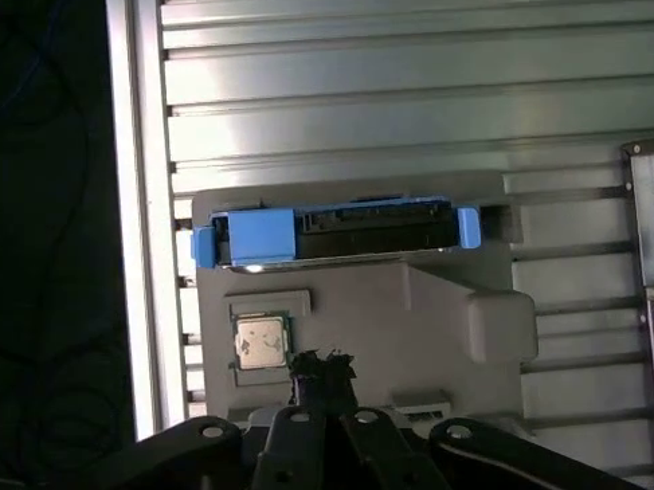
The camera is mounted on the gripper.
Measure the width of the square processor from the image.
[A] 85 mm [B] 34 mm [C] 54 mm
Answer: [B]
